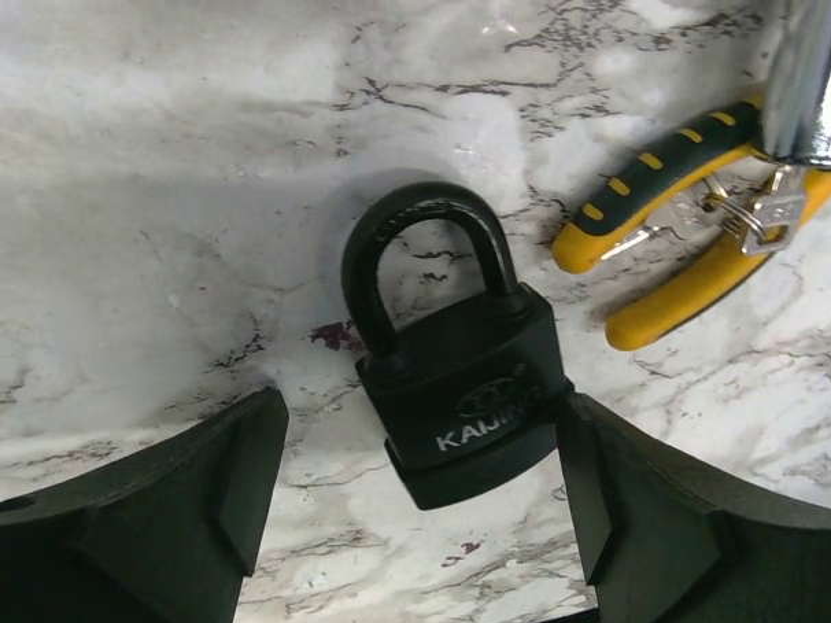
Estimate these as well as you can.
If the image is revealed gradually from the bottom up, which of the black padlock @ (464, 384) or the yellow-handled pliers @ (715, 140) appears first?
The black padlock.

If this photo were rotated 180 degrees, which would then sit nearer the top edge, the black padlock @ (464, 384) or the yellow-handled pliers @ (715, 140)?
The black padlock.

Moving the silver cylinder @ (820, 95) only sideways to close the gap with the black padlock @ (464, 384), does it go left or right?
Left.

Quick one: tapping the yellow-handled pliers @ (715, 140) to move it farther from the black padlock @ (464, 384). left or right side, as seen in the image?
Left.

